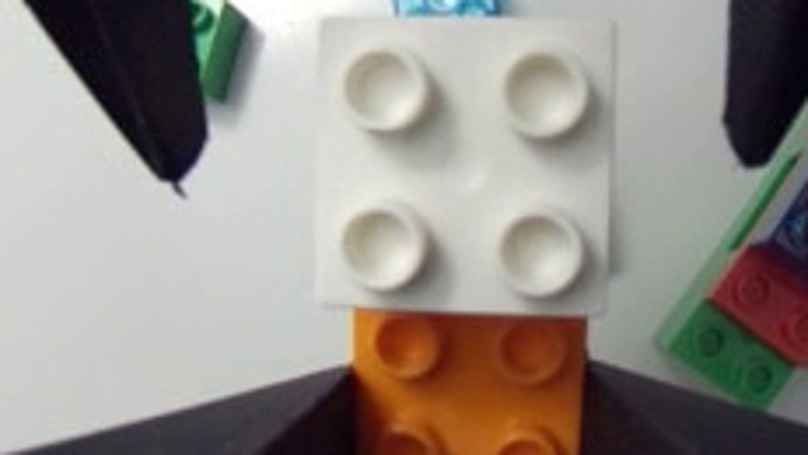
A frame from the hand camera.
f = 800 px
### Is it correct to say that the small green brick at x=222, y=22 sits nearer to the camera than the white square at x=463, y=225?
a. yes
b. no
b

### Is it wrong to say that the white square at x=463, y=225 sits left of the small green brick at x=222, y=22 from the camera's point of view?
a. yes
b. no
a

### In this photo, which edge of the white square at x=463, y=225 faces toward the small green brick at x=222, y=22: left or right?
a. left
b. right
a

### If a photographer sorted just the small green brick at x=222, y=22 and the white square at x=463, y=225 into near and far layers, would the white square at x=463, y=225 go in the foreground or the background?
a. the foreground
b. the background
a

